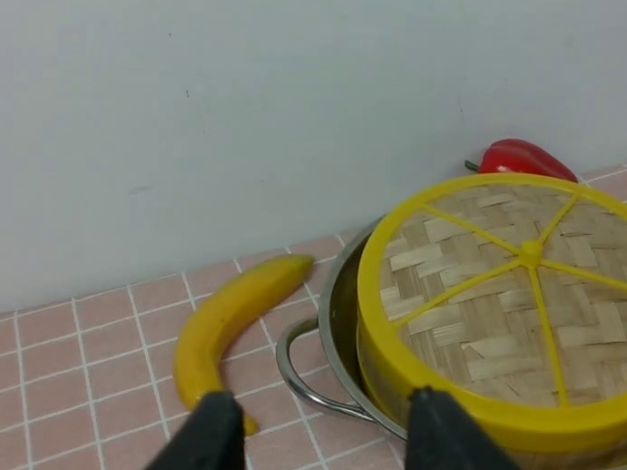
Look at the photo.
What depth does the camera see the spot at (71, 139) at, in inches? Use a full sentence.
The spot at (71, 139) sits 24.2 inches from the camera.
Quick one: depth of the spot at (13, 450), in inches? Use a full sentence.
From the lens, the spot at (13, 450) is about 22.7 inches away.
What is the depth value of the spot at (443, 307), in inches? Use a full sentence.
The camera sees the spot at (443, 307) at a depth of 20.1 inches.
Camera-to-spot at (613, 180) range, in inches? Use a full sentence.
The spot at (613, 180) appears at a camera distance of 30.2 inches.
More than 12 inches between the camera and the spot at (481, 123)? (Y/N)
Y.
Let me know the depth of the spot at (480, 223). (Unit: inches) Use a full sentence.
The spot at (480, 223) sits 21.9 inches from the camera.
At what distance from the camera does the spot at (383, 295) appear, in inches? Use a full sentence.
Along the camera's viewing axis, the spot at (383, 295) is 20.9 inches out.
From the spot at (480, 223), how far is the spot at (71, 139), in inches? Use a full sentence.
The distance separating the spot at (480, 223) and the spot at (71, 139) is roughly 12.1 inches.
